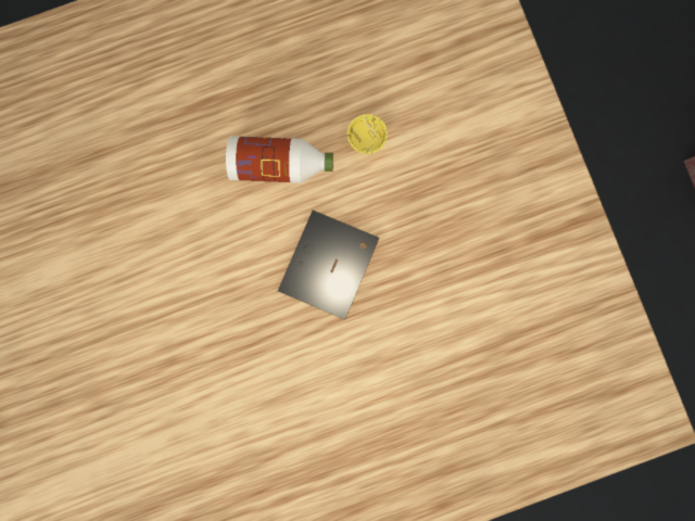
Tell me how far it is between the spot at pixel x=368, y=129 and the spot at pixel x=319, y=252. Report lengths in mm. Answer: 218
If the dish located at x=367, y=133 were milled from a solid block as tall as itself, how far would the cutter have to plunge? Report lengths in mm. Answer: 11
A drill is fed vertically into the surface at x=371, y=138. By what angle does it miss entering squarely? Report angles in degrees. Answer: 0
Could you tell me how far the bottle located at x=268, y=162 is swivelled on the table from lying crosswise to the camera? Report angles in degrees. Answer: 2
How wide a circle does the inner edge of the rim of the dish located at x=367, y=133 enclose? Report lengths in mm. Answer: 59
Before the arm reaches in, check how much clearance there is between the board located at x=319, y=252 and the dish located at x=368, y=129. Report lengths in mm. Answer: 116
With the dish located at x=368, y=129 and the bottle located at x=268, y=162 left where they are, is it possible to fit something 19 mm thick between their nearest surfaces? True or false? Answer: True.
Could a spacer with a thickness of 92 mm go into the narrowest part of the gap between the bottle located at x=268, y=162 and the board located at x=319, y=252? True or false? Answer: False.
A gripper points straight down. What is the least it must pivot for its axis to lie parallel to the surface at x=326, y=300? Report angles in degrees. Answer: 90
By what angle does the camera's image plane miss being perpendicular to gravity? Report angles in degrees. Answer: 5
